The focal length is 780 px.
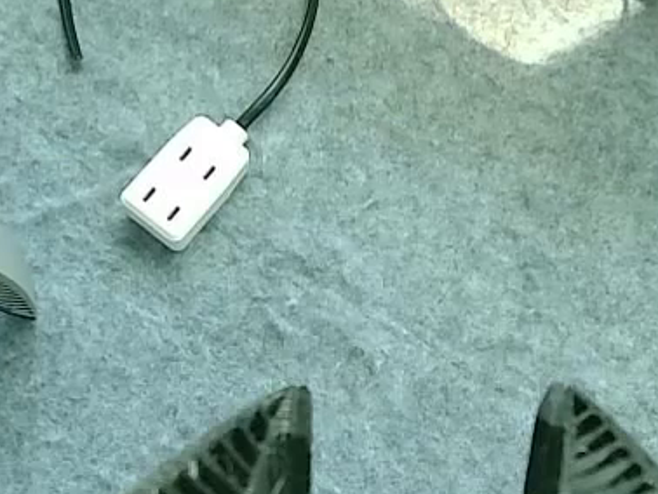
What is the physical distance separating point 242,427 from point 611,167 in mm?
275

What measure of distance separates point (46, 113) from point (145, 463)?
0.494 feet

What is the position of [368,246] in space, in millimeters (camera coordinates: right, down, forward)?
(17, 0, 329)

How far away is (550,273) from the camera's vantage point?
0.330m

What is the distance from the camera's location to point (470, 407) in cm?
31.5

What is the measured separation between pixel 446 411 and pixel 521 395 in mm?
32

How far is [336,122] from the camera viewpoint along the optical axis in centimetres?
34.3

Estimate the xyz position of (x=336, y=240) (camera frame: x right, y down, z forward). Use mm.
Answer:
(3, -3, 329)

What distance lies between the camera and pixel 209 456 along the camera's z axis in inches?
4.27

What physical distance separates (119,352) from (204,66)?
0.418 ft

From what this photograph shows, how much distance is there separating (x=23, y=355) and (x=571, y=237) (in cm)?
23.0

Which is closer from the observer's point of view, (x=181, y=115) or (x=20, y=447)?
(x=20, y=447)

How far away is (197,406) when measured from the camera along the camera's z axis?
1.018 ft

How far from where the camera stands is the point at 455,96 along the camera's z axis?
349 mm

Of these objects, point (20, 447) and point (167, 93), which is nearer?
point (20, 447)

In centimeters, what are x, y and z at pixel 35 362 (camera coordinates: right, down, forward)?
(-11.4, 4.5, 31.2)

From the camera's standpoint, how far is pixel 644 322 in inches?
12.88

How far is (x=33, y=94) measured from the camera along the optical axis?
13.37 inches

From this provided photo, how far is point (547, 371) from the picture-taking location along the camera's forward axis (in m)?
0.320
